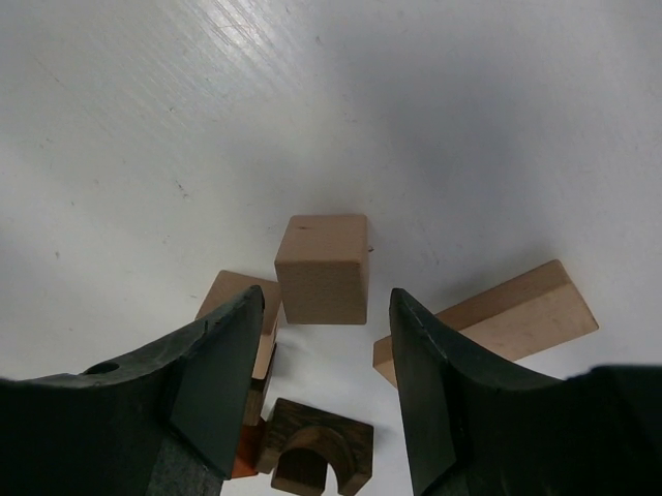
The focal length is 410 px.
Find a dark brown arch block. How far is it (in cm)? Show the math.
Position in the image: (341, 439)
Edge pixels: (266, 433), (371, 464)
Size in pixels = √((371 - 266)² + (464 - 433)²) = 109 px
True size ≈ 6.0 cm
Depth = focal length × true size / size in pixels = 410 × 6.0 / 109 = 22.6 cm
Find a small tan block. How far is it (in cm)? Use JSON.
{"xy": [323, 253], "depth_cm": 13.5}
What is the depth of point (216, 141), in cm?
14.2
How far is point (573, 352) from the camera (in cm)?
18.4
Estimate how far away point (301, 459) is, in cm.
23.5
